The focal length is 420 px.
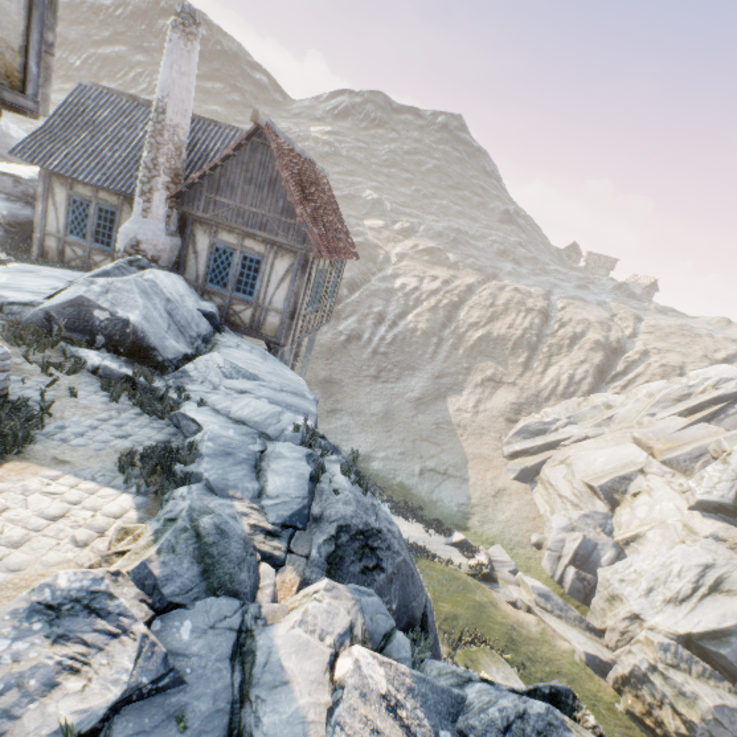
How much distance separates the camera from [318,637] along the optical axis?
390cm

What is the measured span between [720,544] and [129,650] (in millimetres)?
24753

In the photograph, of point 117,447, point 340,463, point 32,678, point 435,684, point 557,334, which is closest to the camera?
point 32,678

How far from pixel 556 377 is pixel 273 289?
32.6 meters

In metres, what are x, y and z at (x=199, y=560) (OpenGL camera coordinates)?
(-1.65, -1.87, -4.18)

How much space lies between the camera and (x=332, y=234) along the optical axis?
1505cm

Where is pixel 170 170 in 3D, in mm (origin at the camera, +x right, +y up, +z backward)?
(-5564, 5594, -11980)

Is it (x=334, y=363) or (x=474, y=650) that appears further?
(x=334, y=363)

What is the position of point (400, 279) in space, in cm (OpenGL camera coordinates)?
(381, 1051, -4978)

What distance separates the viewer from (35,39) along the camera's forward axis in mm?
4563

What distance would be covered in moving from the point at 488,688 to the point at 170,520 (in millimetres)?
3539

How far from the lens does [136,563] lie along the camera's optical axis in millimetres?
3711

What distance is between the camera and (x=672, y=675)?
14185mm

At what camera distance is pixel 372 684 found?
355cm

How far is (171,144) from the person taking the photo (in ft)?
38.7

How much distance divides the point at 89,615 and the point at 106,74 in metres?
106

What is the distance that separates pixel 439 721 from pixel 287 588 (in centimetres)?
191

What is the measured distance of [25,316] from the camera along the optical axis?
30.3 ft

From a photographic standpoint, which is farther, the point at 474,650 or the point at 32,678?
the point at 474,650

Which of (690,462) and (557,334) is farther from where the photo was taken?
(557,334)

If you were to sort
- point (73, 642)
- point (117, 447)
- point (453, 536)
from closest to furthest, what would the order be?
point (73, 642), point (117, 447), point (453, 536)

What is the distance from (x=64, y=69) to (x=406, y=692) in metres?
108

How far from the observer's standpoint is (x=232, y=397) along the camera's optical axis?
8.16 m
